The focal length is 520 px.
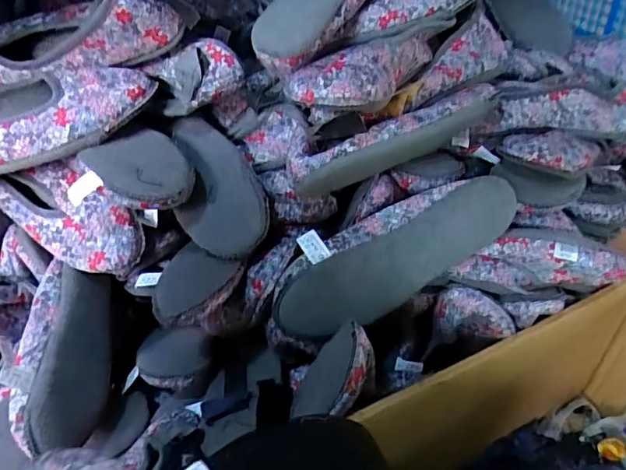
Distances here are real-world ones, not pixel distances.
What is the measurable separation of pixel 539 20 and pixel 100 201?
751mm

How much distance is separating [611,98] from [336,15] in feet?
1.048

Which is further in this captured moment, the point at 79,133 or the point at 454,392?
the point at 454,392

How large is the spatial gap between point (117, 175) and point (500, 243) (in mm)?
372

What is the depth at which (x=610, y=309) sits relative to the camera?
2.046 feet

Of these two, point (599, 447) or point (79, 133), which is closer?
point (79, 133)

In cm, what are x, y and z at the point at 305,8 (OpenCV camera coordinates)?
(-0.7, -20.5, 47.3)

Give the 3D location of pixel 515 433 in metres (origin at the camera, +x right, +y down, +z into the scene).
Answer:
(0.286, 0.281, 0.741)

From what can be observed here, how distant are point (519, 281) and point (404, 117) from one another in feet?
0.689

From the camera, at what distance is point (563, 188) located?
0.581 meters

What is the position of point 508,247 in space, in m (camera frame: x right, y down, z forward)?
(0.196, 0.013, 0.524)

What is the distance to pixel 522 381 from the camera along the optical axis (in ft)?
2.012

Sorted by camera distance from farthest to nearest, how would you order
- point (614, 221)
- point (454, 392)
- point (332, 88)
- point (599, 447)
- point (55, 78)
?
point (599, 447) → point (614, 221) → point (454, 392) → point (55, 78) → point (332, 88)

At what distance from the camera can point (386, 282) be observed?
512 mm

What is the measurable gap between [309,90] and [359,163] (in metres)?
0.097

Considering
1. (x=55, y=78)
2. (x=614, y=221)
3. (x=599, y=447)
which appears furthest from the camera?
(x=599, y=447)

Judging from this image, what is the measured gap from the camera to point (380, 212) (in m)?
0.524

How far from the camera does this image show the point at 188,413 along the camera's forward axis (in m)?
0.559

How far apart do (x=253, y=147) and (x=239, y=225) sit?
0.099 m

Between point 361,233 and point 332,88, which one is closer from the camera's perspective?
point 332,88

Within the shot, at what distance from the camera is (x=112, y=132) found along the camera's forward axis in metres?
0.480

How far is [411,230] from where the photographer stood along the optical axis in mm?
501

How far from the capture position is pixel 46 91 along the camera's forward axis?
497 millimetres
